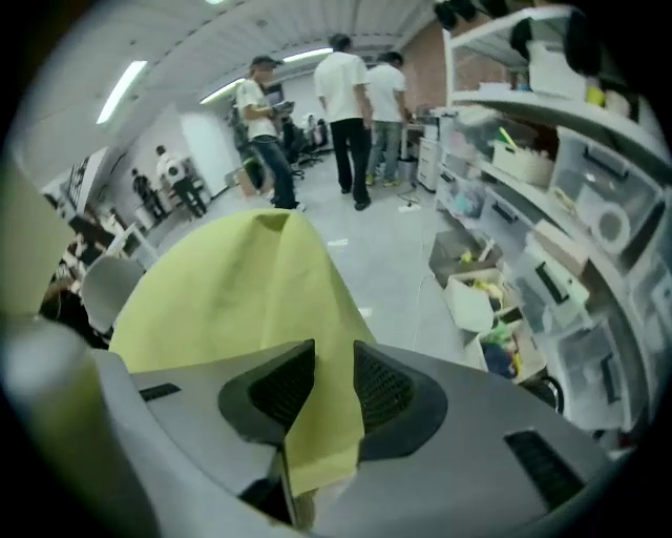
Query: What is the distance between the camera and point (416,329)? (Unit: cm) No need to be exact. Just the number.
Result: 71
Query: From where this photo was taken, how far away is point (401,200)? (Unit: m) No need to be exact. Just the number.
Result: 1.56
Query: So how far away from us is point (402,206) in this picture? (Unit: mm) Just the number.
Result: 1466
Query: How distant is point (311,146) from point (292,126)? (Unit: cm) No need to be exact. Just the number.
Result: 116
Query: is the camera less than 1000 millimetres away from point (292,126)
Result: nope
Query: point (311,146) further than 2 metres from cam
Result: yep
